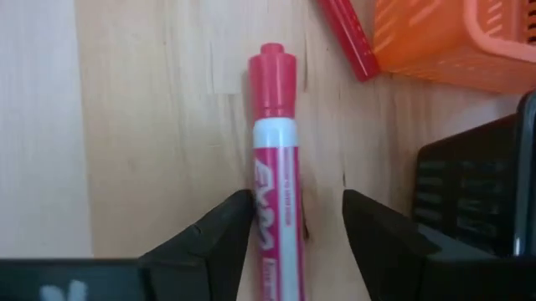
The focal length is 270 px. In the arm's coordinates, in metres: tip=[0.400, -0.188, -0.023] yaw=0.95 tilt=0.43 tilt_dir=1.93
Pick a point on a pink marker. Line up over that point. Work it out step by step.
Pink marker: at (276, 184)
Spot straight below the gripper: (295, 198)
Offset right in the picture: about -0.014 m
Offset up in the picture: about 0.008 m
Picture right, in the arm's axes = (cos(yaw), sin(yaw)) = (cos(0.95), sin(0.95)) = (0.582, 0.813)
Picture up, in the arm's axes = (-sin(yaw), cos(yaw)) = (-0.813, 0.582)
Move = offset right * picture right + offset up * picture up = -0.014 * (0.582, 0.813) + 0.008 * (-0.813, 0.582) = (-0.015, -0.007) m
Target = tip + move = (0.400, -0.188) + (-0.015, -0.007) = (0.385, -0.195) m
Length of the move = sqrt((-0.015)^2 + (-0.007)^2) = 0.017 m
Lined up to begin with (within 0.02 m)? 0.017 < 0.02, so yes
